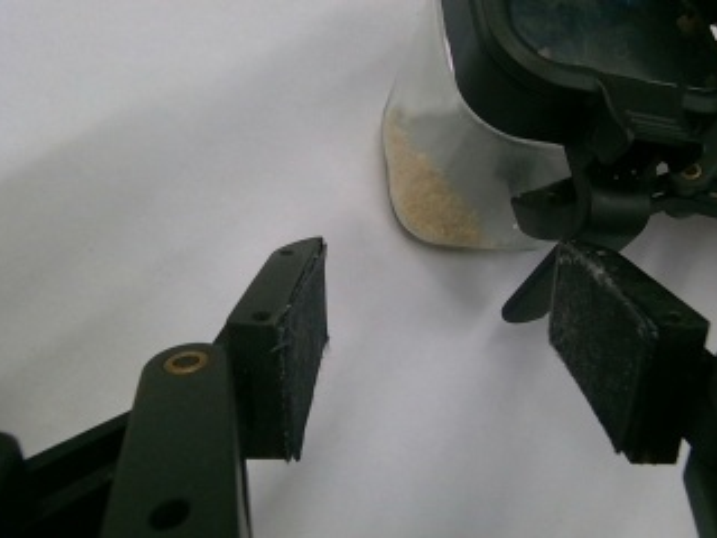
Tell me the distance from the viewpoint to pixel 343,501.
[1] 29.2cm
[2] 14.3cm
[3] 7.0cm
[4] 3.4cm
[2]
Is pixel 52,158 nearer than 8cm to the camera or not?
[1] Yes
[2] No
[2]
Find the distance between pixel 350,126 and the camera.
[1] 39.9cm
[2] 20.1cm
[2]
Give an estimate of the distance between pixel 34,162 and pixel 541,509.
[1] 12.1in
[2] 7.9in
[2]
